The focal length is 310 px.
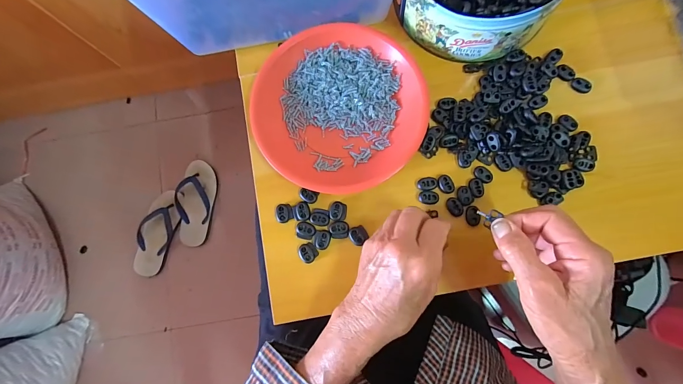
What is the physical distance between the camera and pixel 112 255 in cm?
83.9

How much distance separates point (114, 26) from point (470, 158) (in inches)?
30.64

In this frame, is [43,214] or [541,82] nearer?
[541,82]

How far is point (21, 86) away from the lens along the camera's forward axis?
38.43 inches

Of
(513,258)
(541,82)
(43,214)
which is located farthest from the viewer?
(43,214)

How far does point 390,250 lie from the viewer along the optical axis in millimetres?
267

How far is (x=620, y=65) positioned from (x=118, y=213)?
1091 millimetres

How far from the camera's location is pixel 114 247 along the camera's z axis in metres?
0.842

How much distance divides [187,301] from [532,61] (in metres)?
0.916

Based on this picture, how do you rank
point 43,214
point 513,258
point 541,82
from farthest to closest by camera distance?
point 43,214 > point 541,82 > point 513,258

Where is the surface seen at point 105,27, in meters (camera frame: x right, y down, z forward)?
(-0.508, -0.354, 0.657)

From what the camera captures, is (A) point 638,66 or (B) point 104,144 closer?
(A) point 638,66

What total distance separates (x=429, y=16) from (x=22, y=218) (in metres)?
0.994

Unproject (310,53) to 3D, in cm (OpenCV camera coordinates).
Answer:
(-3.7, -16.4, 36.2)

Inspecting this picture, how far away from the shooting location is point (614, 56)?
0.358 m

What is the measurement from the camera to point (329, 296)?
1.093 feet

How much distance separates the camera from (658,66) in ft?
1.147

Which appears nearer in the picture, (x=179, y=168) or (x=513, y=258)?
(x=513, y=258)

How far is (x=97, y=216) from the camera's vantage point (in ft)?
2.801

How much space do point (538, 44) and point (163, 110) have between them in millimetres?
929

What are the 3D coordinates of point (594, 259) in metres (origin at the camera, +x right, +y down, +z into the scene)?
(0.180, 0.048, 0.217)

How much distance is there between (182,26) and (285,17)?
0.385 ft

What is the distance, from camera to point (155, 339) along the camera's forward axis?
881 mm
